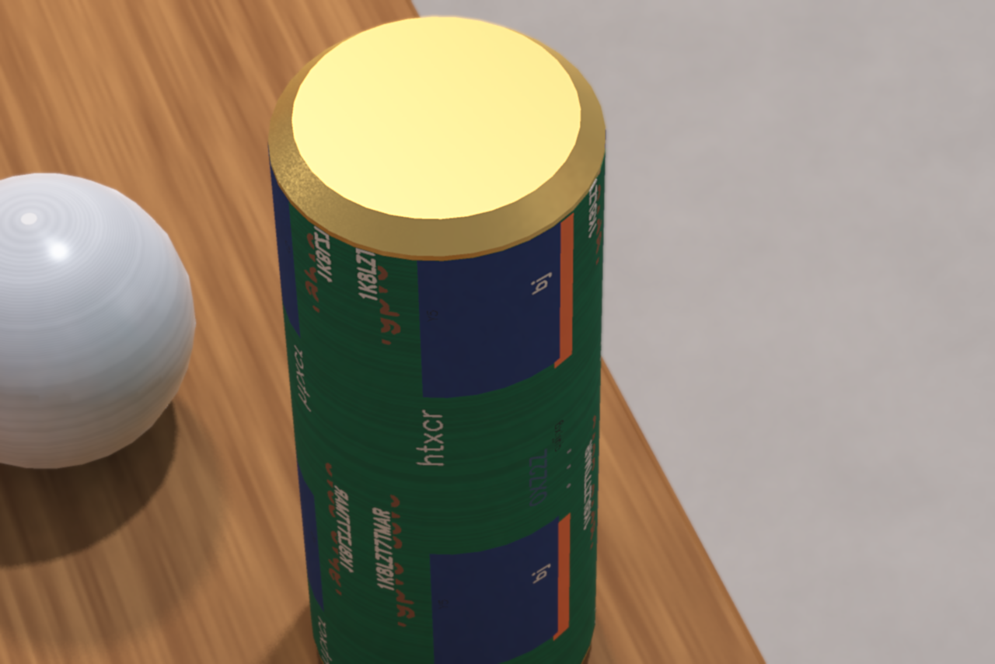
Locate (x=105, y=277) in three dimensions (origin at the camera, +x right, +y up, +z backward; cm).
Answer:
(-7.2, 1.0, -57.9)

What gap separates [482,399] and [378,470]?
26 millimetres

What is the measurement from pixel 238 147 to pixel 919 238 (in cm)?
84.7

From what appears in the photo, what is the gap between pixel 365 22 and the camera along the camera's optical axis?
699 mm

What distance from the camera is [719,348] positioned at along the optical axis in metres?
1.44

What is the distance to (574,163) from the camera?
1.580 ft

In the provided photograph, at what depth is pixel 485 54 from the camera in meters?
0.50

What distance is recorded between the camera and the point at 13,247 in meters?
0.58

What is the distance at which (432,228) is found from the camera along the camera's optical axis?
1.551ft

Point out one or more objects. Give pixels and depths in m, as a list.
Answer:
- ball (85, 321): 0.576 m

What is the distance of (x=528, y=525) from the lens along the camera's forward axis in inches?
20.80

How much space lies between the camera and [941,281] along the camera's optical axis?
1462 mm

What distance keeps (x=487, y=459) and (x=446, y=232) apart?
5.2 centimetres

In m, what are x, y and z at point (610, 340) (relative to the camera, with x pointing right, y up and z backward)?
(0.052, -0.004, -1.440)

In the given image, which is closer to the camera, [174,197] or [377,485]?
[377,485]

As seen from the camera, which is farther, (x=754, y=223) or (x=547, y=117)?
(x=754, y=223)

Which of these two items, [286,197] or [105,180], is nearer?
[286,197]

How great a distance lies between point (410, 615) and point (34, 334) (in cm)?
9.1
